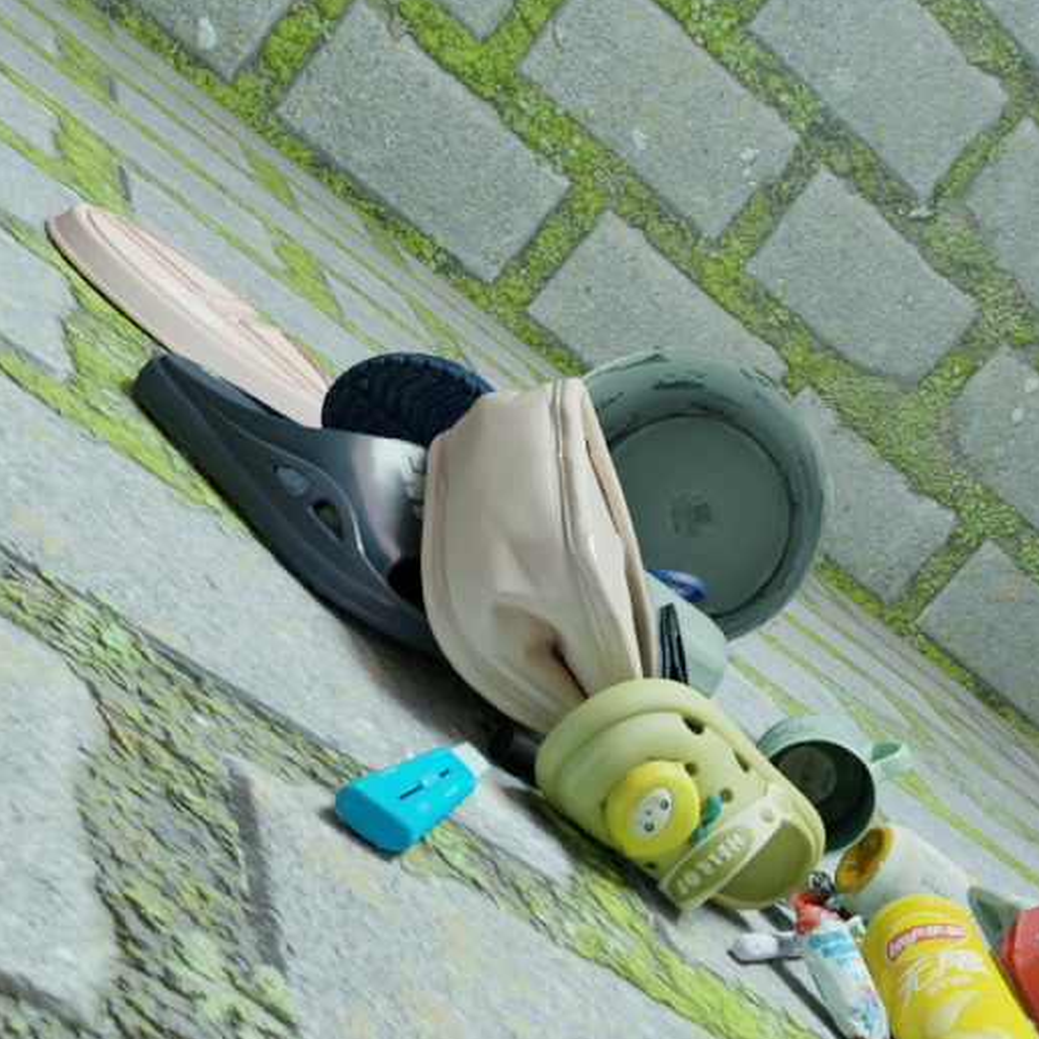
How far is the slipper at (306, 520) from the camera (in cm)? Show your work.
Edge pixels: (139, 371), (439, 655)
Real size parallel to the image plane ≈ 22.3 cm
Size in pixels = √((439 − 139)² + (655 − 371)²) = 413 px
Focal length ≈ 1850 px
Depth = focal length × real size / size in pixels = 1850 × 22.3 / 413 = 99.9 cm
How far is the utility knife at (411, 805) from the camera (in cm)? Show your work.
Edge pixels: (355, 833), (468, 743)
Real size parallel to the image plane ≈ 6.2 cm
Size in pixels = √((468 − 355)² + (833 − 743)²) = 144 px
Depth = focal length × real size / size in pixels = 1850 × 6.2 / 144 = 79.7 cm
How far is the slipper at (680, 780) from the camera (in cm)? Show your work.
Edge pixels: (580, 704), (804, 884)
Real size parallel to the image plane ≈ 14.5 cm
Size in pixels = √((804 − 580)² + (884 − 704)²) = 287 px
Depth = focal length × real size / size in pixels = 1850 × 14.5 / 287 = 93.5 cm
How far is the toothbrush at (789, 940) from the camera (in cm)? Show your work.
Edge pixels: (728, 952), (864, 932)
Real size parallel to the image plane ≈ 7.5 cm
Size in pixels = √((864 − 728)² + (952 − 932)²) = 137 px
Depth = focal length × real size / size in pixels = 1850 × 7.5 / 137 = 101.3 cm
